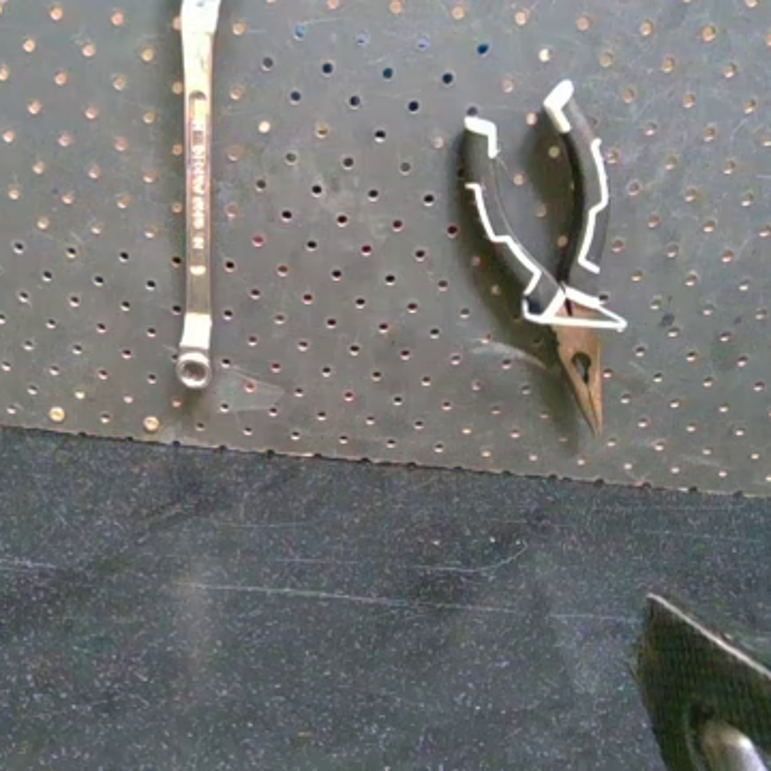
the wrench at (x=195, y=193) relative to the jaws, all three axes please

5.8 centimeters to the left; 1.2 centimeters up; 25.0 centimeters forward

